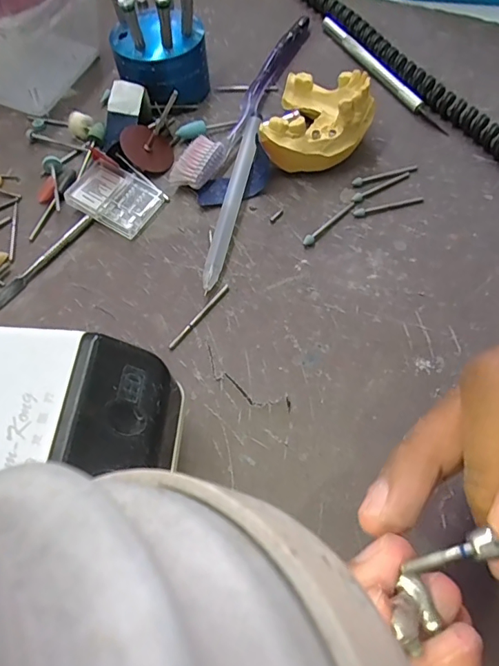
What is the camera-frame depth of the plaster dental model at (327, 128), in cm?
27.7
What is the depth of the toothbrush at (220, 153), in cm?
30.8
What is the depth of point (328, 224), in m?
0.26
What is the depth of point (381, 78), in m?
0.32
